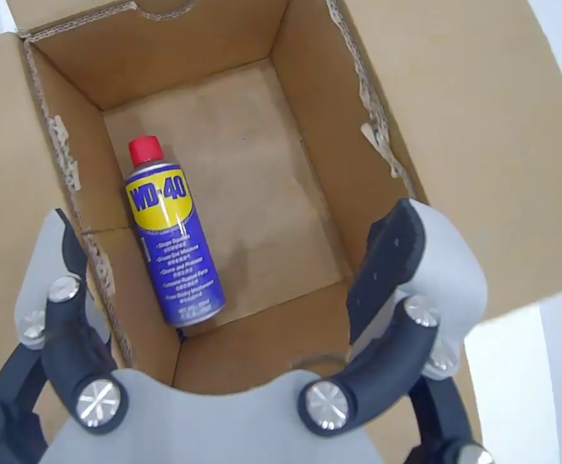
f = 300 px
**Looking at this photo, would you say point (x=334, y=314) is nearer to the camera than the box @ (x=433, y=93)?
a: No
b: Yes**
a

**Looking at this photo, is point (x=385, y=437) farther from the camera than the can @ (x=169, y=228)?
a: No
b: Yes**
a

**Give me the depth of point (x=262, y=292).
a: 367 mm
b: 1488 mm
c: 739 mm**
a

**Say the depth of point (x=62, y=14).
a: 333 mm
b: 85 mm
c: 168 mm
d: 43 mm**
c

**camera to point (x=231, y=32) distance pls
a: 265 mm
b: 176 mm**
a

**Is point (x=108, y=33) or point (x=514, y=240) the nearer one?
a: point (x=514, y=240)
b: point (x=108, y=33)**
b

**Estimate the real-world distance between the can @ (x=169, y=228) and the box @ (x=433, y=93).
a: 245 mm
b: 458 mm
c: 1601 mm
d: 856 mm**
a

